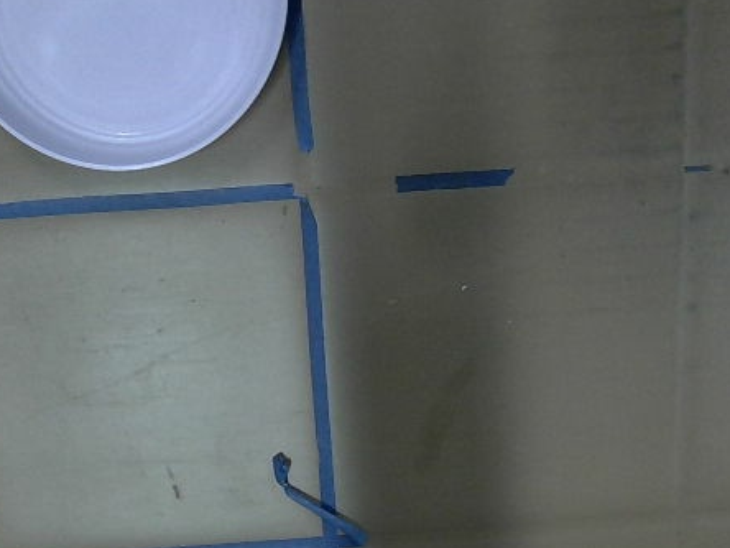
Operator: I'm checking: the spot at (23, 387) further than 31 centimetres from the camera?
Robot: yes
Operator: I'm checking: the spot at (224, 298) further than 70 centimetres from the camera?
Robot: no
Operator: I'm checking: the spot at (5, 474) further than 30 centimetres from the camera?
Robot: yes
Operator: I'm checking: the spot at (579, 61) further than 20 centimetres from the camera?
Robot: yes
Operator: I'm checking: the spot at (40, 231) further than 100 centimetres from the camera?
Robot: no
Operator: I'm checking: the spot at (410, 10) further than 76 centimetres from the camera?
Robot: no
